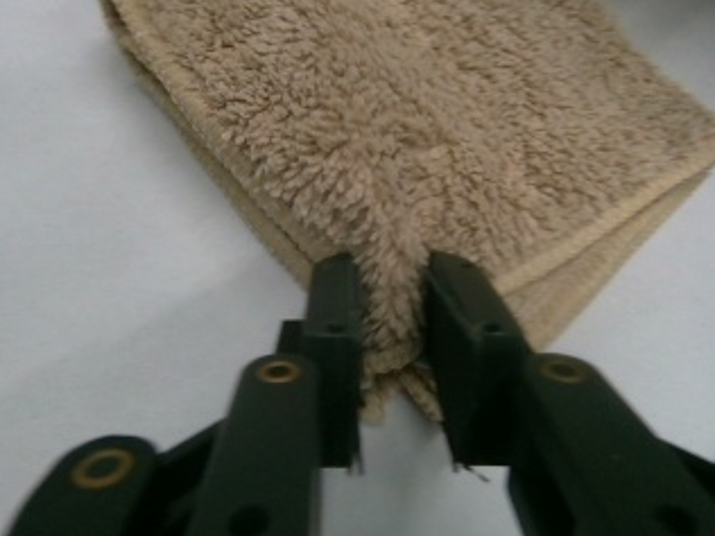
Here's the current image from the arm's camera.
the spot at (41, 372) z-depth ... 3.7 inches.
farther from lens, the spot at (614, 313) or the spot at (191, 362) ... The spot at (614, 313).
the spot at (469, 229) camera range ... 4.0 inches.
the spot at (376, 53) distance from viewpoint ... 4.5 inches.
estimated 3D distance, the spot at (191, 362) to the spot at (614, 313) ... 4.3 inches.
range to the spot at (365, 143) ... 3.9 inches.
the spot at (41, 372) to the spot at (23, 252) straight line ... 1.0 inches.
